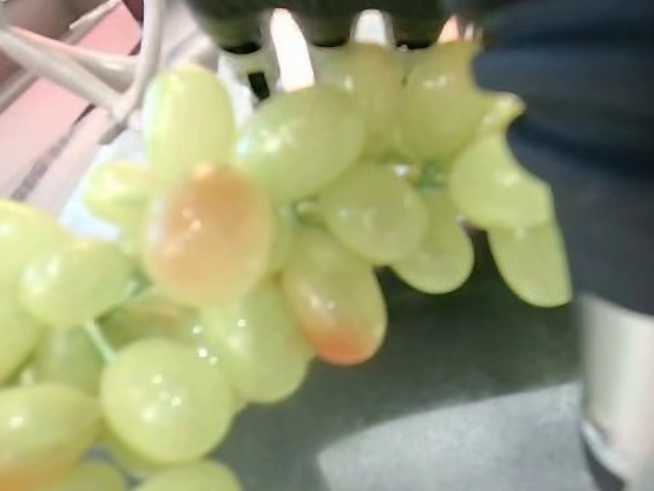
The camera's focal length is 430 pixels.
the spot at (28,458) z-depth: 3.7 in
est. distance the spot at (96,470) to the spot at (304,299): 2.4 in
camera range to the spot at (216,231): 3.4 in
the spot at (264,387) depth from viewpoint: 4.0 in
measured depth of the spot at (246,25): 3.6 in
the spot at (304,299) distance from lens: 3.9 in
